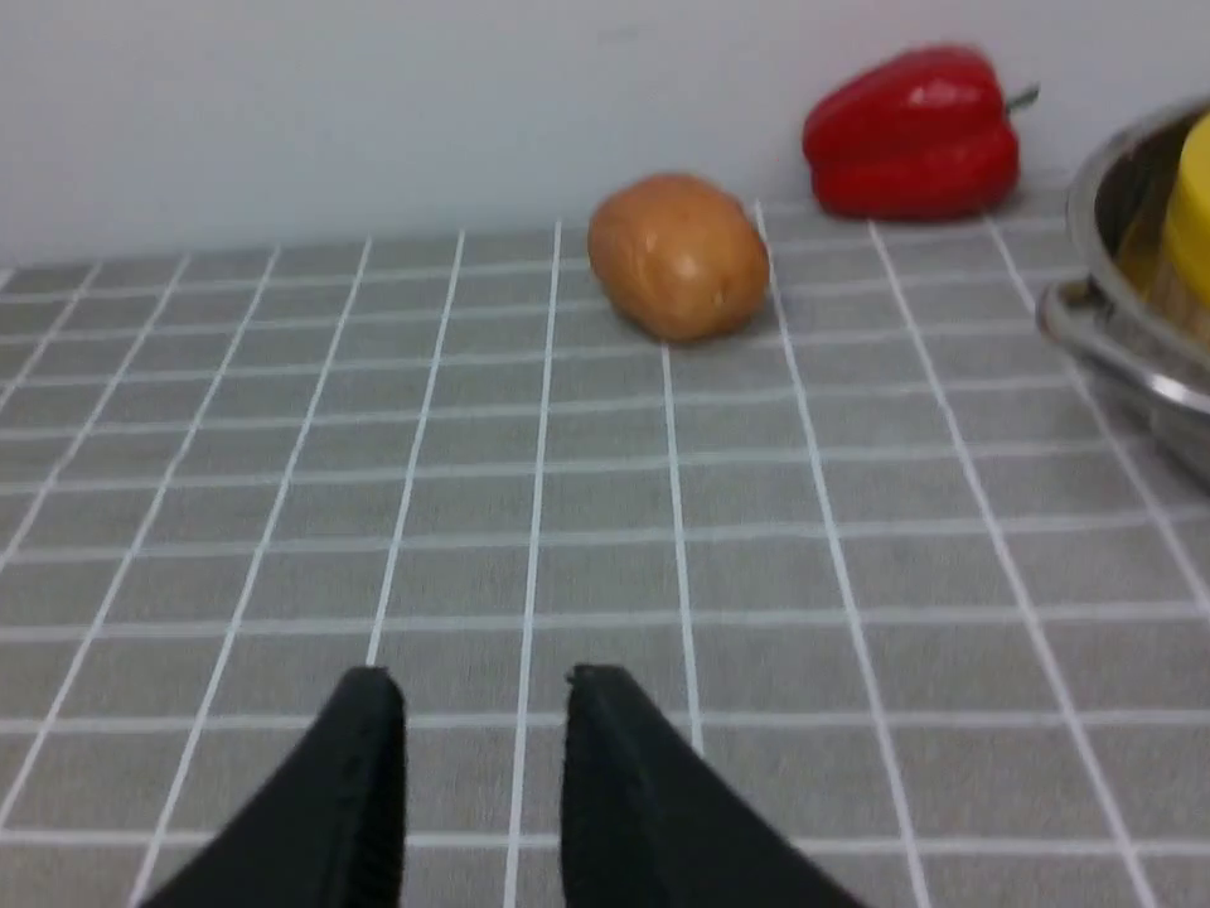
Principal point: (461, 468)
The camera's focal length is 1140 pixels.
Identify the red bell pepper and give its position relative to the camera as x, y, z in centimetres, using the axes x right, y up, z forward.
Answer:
(18.8, 13.9, 47.4)
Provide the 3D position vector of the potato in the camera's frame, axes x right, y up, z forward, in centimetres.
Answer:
(8.0, 7.8, 42.1)
